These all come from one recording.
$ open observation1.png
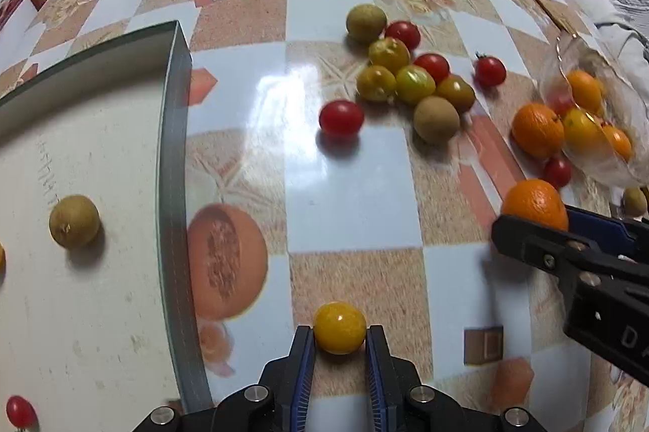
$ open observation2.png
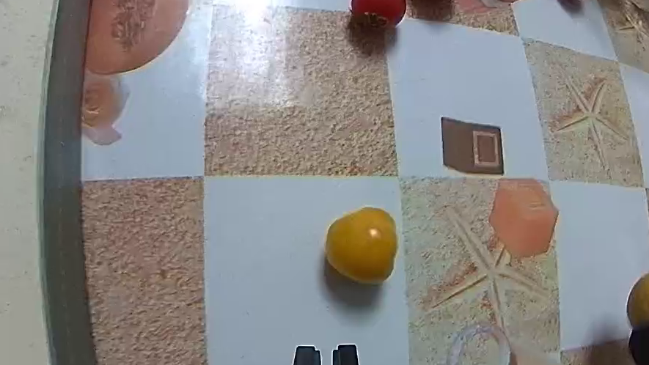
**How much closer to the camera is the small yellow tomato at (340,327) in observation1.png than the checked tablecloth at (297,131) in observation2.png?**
32 millimetres.

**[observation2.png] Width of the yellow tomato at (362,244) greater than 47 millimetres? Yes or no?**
No.

